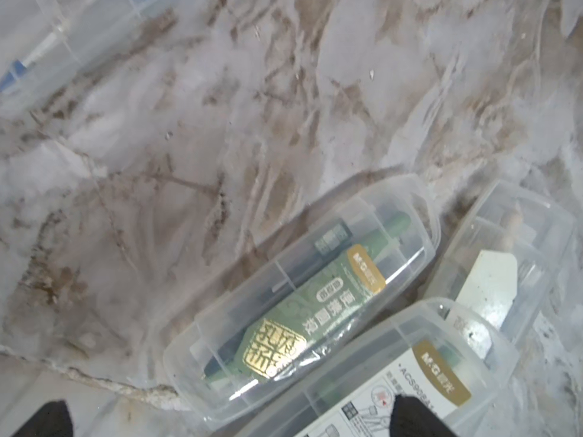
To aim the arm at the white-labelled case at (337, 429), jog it 41 mm to the right and 61 mm down.
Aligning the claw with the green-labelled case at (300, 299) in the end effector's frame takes 28 mm to the right and 28 mm down.
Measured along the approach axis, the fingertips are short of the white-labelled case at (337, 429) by 40 mm.
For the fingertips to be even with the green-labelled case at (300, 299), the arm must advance 73 mm.
